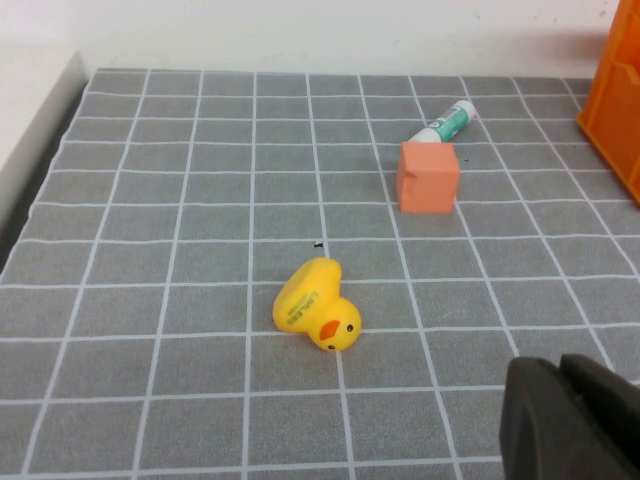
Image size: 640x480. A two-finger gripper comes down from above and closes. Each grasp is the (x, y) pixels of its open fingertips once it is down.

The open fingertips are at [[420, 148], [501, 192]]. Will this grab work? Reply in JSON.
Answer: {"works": false, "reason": "slips"}

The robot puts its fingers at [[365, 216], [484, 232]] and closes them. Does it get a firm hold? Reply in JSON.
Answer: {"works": false, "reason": "misses"}

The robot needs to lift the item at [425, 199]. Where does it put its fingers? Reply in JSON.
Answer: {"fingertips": [[382, 186], [464, 188]]}

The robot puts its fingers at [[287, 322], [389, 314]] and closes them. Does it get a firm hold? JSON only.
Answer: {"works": false, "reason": "slips"}

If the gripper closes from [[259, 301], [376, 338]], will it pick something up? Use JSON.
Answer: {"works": true}

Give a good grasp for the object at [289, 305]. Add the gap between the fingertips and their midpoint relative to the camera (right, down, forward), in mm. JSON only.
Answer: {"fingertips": [[294, 349], [344, 280]], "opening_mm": 61, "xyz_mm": [3, 37, 345]}

